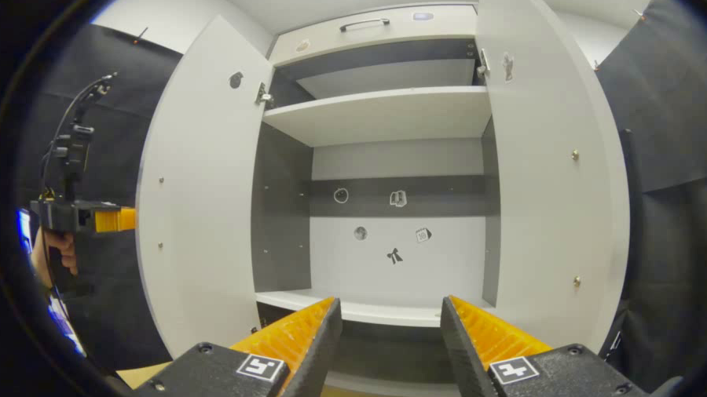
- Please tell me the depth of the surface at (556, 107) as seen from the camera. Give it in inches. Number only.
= 5.5
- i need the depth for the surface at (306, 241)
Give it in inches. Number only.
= 29.8
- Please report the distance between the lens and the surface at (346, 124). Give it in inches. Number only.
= 22.3
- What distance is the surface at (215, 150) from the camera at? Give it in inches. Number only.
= 16.9
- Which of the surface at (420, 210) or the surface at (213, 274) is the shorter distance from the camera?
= surface at (213, 274)
